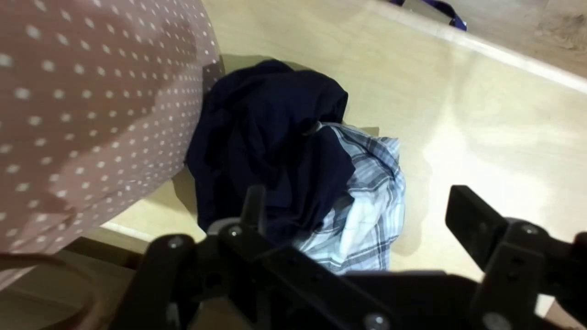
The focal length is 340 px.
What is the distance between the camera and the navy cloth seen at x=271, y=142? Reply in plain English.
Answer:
That's 42.2 cm.
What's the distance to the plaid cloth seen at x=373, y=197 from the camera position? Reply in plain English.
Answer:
Roughly 45.5 cm from the viewpoint.
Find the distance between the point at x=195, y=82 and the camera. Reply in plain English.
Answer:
40.8 cm or so.
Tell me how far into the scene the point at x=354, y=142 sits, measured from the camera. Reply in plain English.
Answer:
About 51.0 cm.
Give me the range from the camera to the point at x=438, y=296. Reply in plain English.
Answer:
It's about 8.8 cm away.
